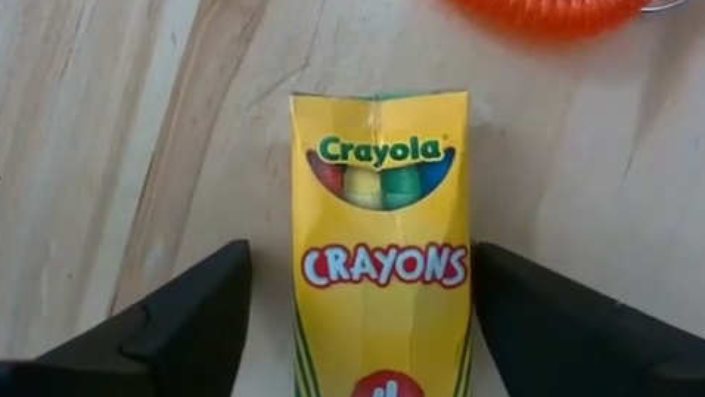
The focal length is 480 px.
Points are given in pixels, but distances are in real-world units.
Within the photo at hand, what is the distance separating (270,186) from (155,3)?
0.046m

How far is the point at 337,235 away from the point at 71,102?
0.216 feet

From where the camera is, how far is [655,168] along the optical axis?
10.4 cm

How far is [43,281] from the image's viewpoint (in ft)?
0.331

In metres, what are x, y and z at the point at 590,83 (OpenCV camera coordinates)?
(0.049, -0.024, 0.102)

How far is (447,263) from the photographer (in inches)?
3.29

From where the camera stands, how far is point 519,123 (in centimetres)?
10.2

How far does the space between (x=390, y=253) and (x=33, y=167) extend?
0.080 meters

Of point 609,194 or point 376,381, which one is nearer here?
point 376,381

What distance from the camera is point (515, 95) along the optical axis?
0.334 ft

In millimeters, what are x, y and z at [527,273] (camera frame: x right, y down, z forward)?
(31, 14, 89)

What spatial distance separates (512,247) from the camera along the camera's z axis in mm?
105

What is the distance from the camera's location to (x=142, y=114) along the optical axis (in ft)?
0.324

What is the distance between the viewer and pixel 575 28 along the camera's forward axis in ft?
0.318

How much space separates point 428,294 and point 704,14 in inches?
3.24

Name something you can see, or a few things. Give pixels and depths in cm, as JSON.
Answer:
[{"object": "crayon box", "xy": [381, 261], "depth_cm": 8.2}]

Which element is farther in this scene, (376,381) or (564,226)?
(564,226)
